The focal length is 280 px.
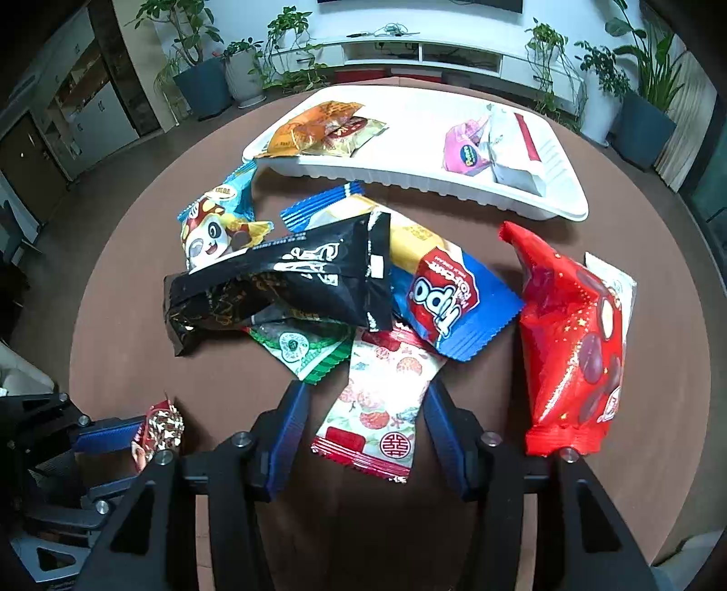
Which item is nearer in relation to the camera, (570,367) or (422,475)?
(570,367)

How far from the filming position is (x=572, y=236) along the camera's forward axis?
0.509ft

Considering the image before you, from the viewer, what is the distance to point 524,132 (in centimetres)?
15.5

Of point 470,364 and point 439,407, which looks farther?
point 470,364

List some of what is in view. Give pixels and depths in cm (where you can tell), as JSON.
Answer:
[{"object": "panda packet", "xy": [213, 227], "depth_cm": 13.9}, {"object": "white packet", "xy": [613, 282]}, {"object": "orange packet", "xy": [322, 129], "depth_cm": 17.9}, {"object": "white tray", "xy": [409, 172], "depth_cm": 15.5}, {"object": "green packet", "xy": [304, 348], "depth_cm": 12.6}, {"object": "blue Tipo packet", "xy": [436, 295], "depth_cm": 11.0}]

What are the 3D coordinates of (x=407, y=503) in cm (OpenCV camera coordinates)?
(1.8, 7.9, 9.6)

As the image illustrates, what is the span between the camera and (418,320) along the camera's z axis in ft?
0.370

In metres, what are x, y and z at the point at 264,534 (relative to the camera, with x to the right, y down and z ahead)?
(-0.046, 0.100, 0.091)

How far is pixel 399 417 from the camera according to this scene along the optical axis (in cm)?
11.0

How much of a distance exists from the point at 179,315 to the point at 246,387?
0.166 ft

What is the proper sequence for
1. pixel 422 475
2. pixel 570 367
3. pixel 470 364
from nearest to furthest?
pixel 570 367 < pixel 422 475 < pixel 470 364

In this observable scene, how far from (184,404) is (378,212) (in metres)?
0.141

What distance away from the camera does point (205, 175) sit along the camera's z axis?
9.31 inches

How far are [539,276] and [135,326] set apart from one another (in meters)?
0.250

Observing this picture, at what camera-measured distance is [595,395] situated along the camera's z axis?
0.069m

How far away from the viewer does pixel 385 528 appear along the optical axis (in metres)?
0.091

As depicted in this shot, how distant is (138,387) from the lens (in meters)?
0.131

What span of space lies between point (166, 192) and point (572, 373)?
1.242 ft
